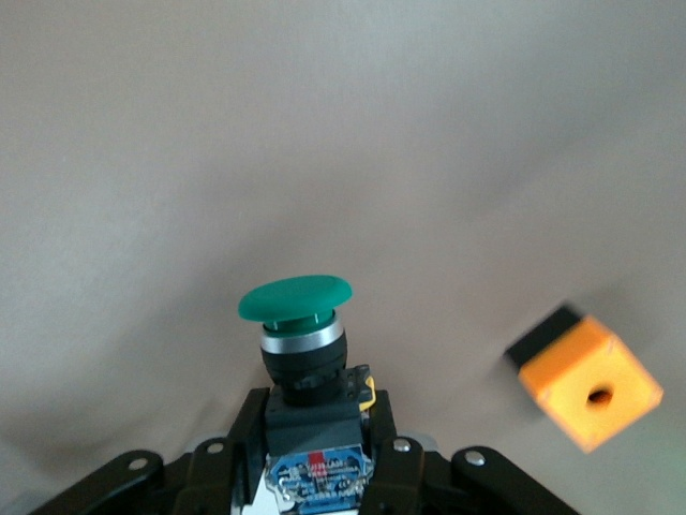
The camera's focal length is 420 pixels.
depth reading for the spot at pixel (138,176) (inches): 12
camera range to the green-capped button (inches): 5
